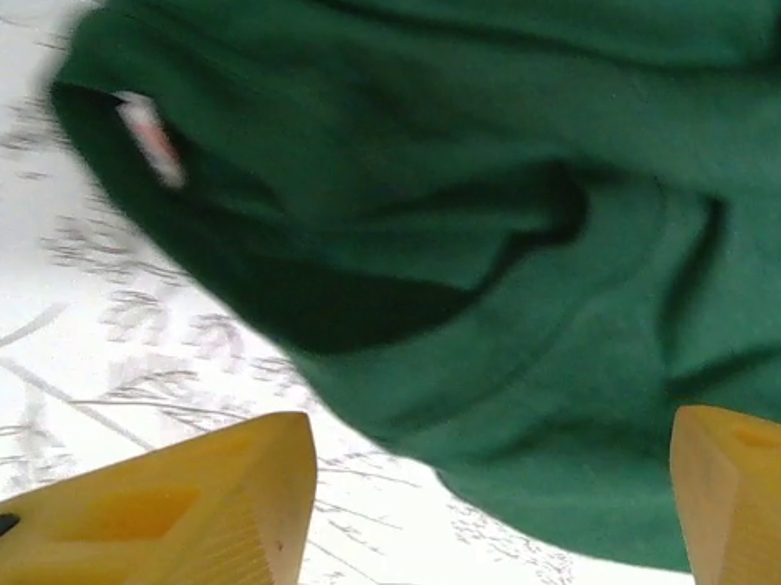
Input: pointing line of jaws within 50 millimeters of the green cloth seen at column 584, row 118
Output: Yes.
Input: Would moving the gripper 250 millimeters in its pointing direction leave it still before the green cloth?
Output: No.
